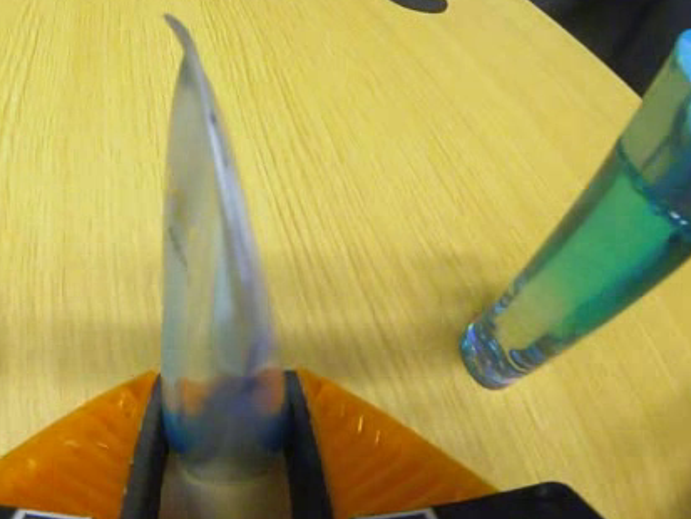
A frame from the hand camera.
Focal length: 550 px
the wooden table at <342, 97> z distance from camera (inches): 11
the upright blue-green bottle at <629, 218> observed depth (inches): 4
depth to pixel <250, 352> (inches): 4
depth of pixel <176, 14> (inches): 12
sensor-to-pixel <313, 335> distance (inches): 7
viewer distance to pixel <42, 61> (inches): 9
